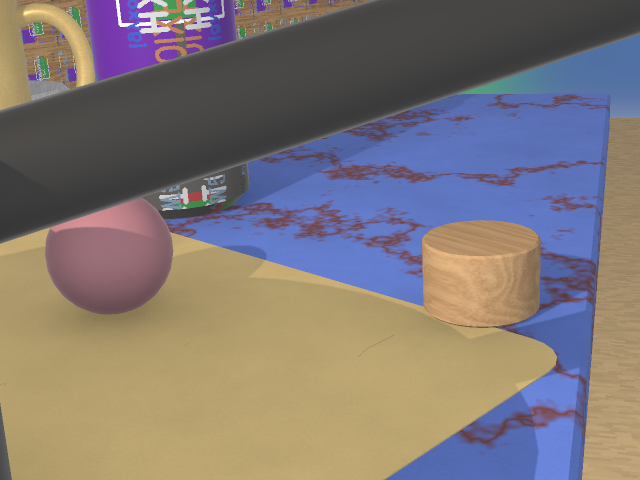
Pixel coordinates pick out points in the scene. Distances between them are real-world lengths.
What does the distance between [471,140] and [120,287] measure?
0.296 meters

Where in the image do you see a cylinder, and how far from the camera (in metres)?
(481, 273), 0.292 metres

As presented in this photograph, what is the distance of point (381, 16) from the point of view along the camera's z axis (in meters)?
0.172

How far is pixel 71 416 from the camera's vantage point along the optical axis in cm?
25.9

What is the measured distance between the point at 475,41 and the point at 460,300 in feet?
0.445

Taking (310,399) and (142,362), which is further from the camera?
(142,362)

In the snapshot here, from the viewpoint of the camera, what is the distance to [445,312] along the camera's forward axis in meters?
0.302

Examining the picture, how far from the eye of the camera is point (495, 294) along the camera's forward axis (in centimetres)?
29.4

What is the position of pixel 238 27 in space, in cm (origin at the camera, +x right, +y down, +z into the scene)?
(-36.9, -96.1, 428.9)

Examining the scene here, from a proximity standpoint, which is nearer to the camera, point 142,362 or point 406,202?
point 142,362

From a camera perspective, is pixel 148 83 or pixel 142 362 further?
pixel 142 362

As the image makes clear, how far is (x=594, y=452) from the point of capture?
5.817 feet

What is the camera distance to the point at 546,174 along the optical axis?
18.49 inches

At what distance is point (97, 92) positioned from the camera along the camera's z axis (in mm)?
163

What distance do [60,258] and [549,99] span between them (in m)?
0.437

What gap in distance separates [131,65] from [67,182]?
259 millimetres

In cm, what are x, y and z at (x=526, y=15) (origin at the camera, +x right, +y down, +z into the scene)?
(3.8, -4.2, 17.6)

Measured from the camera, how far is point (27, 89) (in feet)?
1.708
